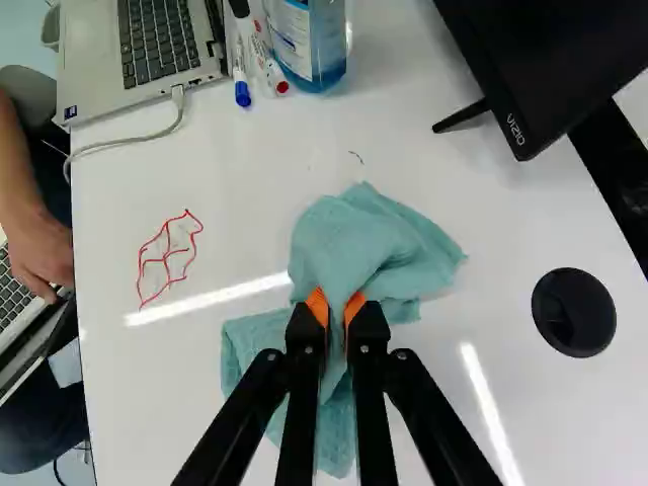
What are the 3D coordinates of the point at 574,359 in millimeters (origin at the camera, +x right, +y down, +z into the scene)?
(239, 106, 233)

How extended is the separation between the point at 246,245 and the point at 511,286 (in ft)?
0.94

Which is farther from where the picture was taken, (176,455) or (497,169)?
(497,169)

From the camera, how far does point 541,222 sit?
264 millimetres

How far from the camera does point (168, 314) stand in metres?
0.25

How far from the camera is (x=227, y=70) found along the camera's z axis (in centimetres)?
30.8

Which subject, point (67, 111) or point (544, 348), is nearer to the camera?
point (544, 348)

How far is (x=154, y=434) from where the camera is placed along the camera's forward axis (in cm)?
22.7

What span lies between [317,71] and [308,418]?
32.7 cm

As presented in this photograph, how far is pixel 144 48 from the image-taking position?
1.037ft

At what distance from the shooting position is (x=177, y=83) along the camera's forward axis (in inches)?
11.85

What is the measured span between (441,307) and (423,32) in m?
0.37

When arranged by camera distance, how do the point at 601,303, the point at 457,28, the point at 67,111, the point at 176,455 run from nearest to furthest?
the point at 176,455
the point at 601,303
the point at 457,28
the point at 67,111

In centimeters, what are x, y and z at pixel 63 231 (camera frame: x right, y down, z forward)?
(-44.0, -3.5, 38.2)

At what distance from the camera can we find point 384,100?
0.30 metres

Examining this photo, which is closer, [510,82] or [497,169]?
[510,82]

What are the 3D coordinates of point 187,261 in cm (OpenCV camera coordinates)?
(-16.0, 1.0, 26.5)

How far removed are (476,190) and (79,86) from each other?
0.52 m

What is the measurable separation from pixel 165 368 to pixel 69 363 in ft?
3.92

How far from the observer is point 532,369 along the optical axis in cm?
23.2

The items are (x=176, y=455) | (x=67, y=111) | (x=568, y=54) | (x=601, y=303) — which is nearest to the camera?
(x=568, y=54)

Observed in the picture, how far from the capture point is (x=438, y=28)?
1.079ft

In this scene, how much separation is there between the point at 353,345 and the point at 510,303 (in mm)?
213
